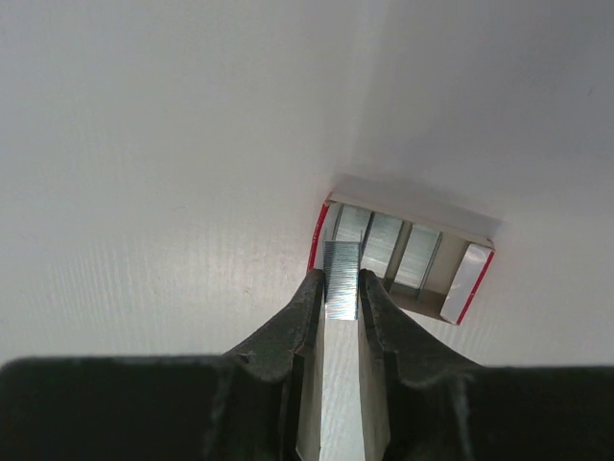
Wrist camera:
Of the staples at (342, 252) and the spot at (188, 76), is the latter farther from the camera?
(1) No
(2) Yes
(2) Yes
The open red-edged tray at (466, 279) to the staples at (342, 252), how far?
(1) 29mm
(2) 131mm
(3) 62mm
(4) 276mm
(3) 62mm
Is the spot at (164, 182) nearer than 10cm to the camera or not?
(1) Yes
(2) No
(2) No
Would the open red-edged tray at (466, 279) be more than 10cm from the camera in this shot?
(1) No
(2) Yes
(2) Yes
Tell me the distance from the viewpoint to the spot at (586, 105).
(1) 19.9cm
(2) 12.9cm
(2) 12.9cm
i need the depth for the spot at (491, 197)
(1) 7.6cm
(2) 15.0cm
(2) 15.0cm
